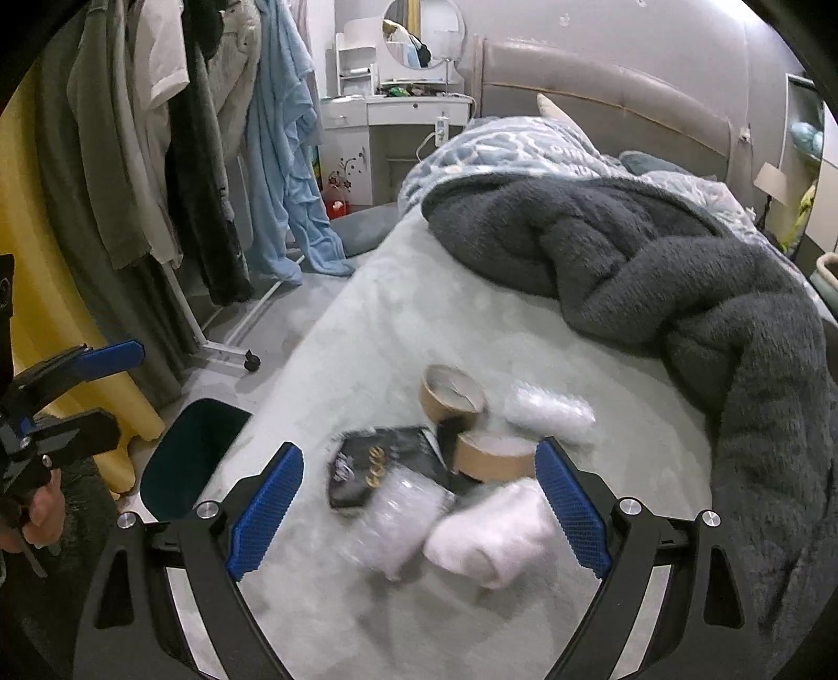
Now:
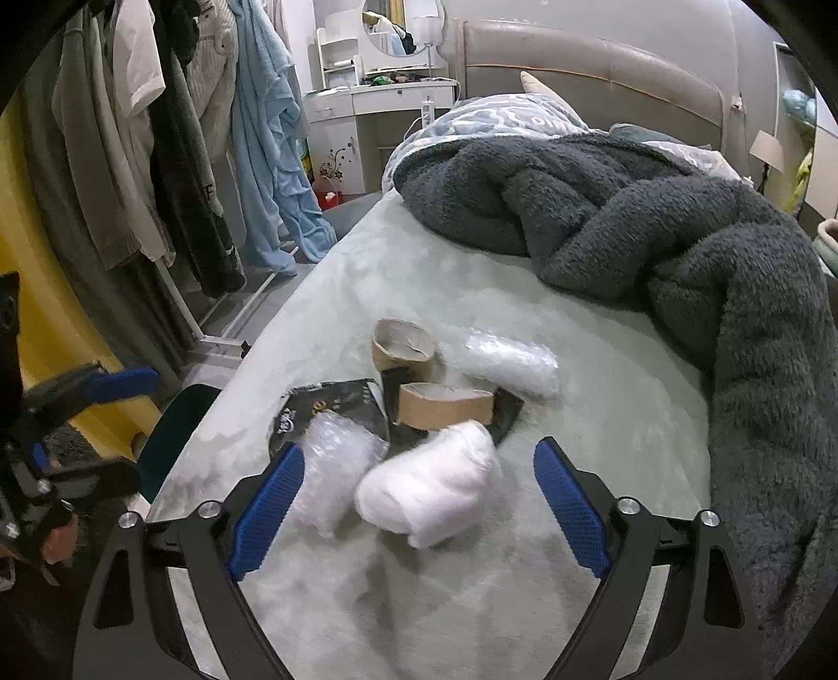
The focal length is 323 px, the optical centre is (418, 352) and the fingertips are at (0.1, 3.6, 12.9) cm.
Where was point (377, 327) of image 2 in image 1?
[427, 372]
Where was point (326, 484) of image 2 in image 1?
[401, 536]
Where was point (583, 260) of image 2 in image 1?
[613, 312]
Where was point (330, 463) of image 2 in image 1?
[405, 518]
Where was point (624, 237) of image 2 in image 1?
[653, 295]
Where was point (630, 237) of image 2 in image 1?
[659, 296]
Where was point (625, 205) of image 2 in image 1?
[657, 265]
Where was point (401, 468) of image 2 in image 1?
[484, 524]
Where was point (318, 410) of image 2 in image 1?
[377, 459]
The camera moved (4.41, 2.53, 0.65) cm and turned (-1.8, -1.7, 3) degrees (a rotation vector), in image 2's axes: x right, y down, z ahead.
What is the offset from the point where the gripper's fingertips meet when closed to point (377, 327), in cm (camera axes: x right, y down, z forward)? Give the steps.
Match in image 1: (427, 372)
Lens distortion: small
With the camera's turn undone = (427, 372) rotated by (1.8, 1.7, -3) degrees = (437, 361)
Parallax in x = 437 − 377 = 60 px
Pixels from centre = 437 − 418 = 19 px
Depth = (focal length × move right − pixels from centre × move ahead) ÷ parallax = (323 × 4.41 − 19 × 0.65) ÷ 60 = (1424.43 − 12.35) ÷ 60 = 1412.08 ÷ 60 = 23.5 cm
Right of the camera = (x − centre x) × depth ÷ focal length = (377 − 418) × 23.5 ÷ 323 = -3.0 cm
Down from the camera = (y − centre y) × depth ÷ focal length = (327 − 352) × 23.5 ÷ 323 = -1.8 cm
From the fingertips = (right, down, depth) − fingertips = (-3.0, -1.8, 23.5) − (0.1, 3.6, 12.9) = (-3.1, -5.4, 10.6) cm
If I closed now, would that point be between the fingertips? no
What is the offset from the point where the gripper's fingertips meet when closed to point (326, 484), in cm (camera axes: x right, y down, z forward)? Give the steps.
Match in image 1: (401, 536)
Lens distortion: too large to triangulate
Depth ≈ 14.1 cm
Right of the camera ≈ -4.4 cm
Down from the camera ≈ 6.3 cm
From the fingertips = (right, down, depth) − fingertips = (-4.4, 6.3, 14.1) − (0.1, 3.6, 12.9) = (-4.5, 2.7, 1.2) cm
If I closed now, would that point be between the fingertips? no
